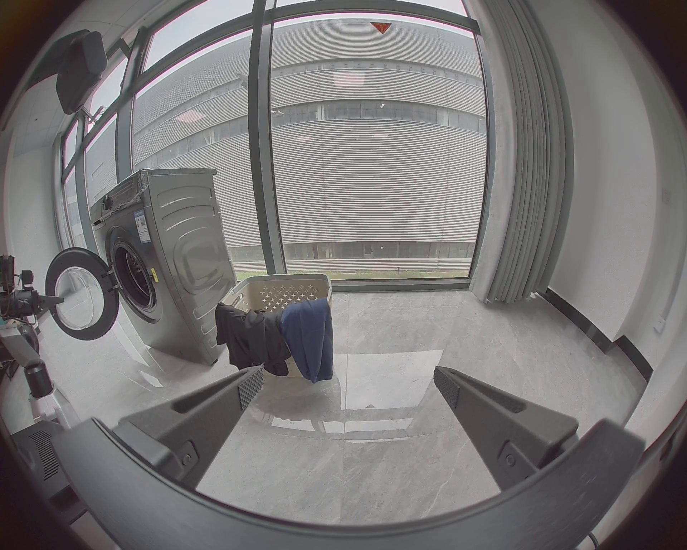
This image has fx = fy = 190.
### What is the distance between the camera and pixel (201, 198), in cm? No need to be exact. Leave out the unit.
64

### how far away is pixel (480, 220) from the camera in this shot
[cm] No need to be exact. Leave out the unit.
113

### Find the depth of pixel (453, 126). [cm] No need to be exact. Leave out the unit.
87

